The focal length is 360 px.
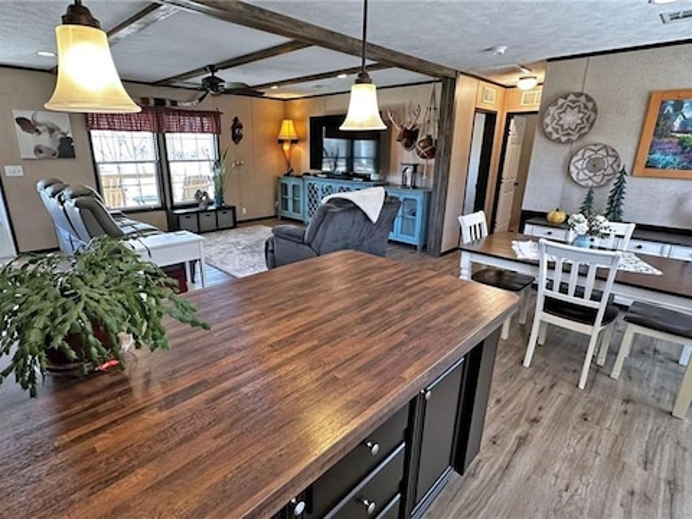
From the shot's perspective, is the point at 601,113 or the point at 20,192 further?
the point at 20,192

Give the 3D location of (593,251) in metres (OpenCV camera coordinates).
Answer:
(1.37, -0.04, 2.10)

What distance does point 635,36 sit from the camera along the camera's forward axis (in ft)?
10.2

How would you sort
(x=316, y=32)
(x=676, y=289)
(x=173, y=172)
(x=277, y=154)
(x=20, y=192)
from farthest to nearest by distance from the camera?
(x=277, y=154) → (x=173, y=172) → (x=20, y=192) → (x=316, y=32) → (x=676, y=289)

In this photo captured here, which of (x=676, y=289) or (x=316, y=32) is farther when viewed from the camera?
(x=316, y=32)

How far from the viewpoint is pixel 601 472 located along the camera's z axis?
1.80 metres

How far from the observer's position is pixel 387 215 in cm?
391

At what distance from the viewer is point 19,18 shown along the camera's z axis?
2.52 meters

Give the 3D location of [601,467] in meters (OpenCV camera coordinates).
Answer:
(1.24, 1.01, 1.83)

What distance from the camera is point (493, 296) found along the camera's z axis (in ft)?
4.99

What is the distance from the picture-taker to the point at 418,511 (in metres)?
1.42

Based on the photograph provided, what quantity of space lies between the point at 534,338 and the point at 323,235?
74.6 inches

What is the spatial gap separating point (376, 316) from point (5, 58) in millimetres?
5120

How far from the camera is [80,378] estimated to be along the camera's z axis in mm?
881

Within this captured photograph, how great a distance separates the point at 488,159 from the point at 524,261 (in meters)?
3.75

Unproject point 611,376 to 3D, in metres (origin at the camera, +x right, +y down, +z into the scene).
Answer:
(1.77, 0.79, 2.51)

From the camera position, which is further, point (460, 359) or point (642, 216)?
point (642, 216)

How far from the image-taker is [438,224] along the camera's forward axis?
5027 mm

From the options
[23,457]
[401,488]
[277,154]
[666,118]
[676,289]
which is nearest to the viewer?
[23,457]

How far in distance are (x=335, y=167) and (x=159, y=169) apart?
2.95 m

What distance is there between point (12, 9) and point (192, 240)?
1.97 m

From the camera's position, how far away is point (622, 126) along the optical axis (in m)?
3.63

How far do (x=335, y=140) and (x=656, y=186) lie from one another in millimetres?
4365
